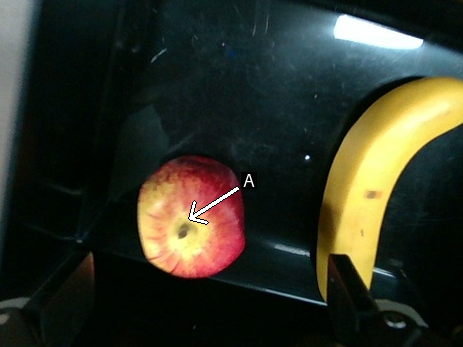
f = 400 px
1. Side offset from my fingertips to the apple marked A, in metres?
left by 0.015
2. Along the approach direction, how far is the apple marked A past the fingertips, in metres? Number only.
0.064
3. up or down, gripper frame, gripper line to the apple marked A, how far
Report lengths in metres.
up by 0.004
